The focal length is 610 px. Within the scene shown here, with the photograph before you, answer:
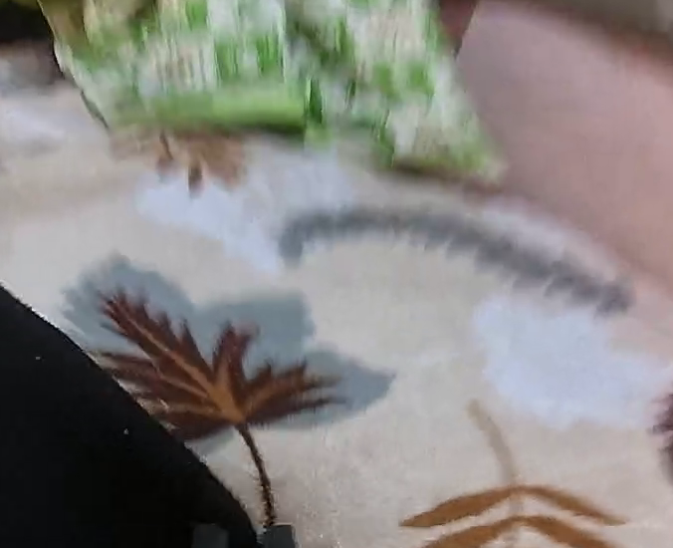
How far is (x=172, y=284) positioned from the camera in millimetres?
278

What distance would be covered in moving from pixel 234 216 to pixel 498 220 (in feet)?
0.568

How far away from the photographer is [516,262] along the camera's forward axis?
0.353 meters

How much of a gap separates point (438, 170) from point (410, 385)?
21.5 cm

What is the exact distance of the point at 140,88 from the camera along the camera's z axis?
380 mm

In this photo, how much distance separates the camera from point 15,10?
1.664 ft

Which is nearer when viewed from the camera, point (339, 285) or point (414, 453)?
point (414, 453)

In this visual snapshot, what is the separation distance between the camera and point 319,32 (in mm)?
390

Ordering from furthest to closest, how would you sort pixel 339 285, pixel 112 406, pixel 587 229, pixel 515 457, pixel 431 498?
pixel 587 229
pixel 339 285
pixel 515 457
pixel 431 498
pixel 112 406

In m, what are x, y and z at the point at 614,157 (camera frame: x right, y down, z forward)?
(0.202, -0.090, 0.409)

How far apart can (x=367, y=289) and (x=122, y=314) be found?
4.63 inches

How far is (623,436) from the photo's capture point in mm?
259

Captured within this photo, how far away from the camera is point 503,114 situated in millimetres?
446

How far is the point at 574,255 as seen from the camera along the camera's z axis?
0.385 meters

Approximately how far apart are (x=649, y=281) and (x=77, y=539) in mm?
388

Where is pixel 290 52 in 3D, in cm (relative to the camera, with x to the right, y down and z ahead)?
(-2.6, -14.8, 38.9)

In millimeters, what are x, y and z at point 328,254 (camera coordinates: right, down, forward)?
(-4, -10, 318)

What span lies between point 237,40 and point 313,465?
0.282 m

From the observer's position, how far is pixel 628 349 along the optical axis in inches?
12.33

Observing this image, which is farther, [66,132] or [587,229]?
[587,229]

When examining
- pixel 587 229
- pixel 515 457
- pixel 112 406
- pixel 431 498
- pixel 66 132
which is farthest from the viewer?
pixel 587 229

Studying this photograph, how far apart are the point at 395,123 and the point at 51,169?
8.35 inches

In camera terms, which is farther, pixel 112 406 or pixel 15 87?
pixel 15 87
